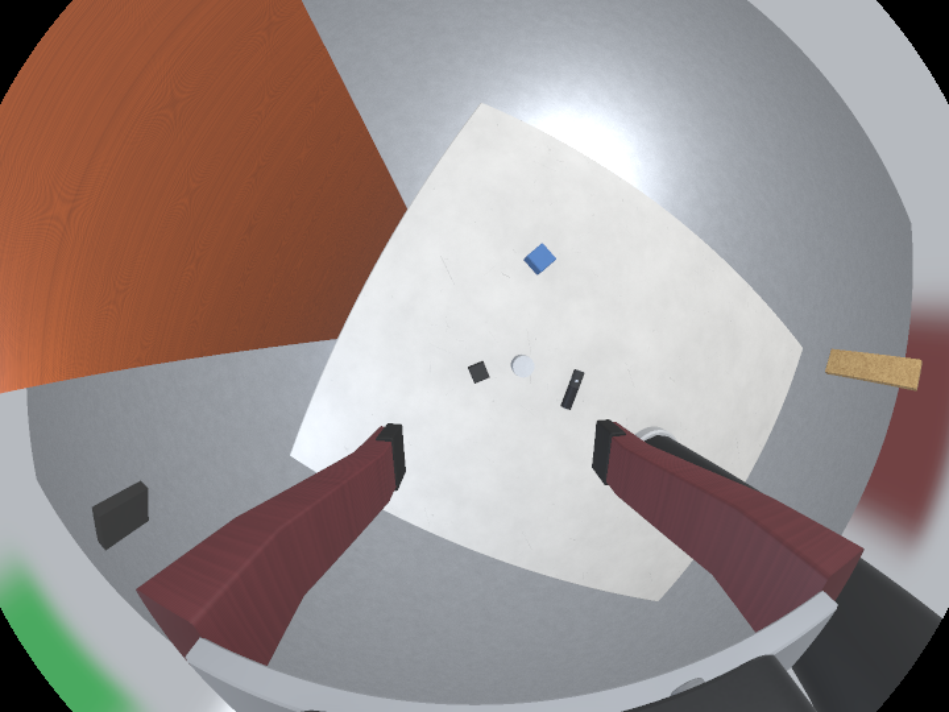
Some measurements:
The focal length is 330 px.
Prompt: What's the distance between the gripper's fingertips and the block @ (539,259) in metres?
Response: 0.284 m away.

Prompt: Is the battery @ (572,389) rightward of where the gripper currently is? Yes or no?
Response: Yes.

Prompt: After going 0.14 m forward, am I still short of the cap @ (522,365)? Yes or no?
Response: Yes.

Prompt: How far ahead of the fingertips, along the gripper's axis, is the block @ (479,372) in metres?
Response: Approximately 0.248 m.

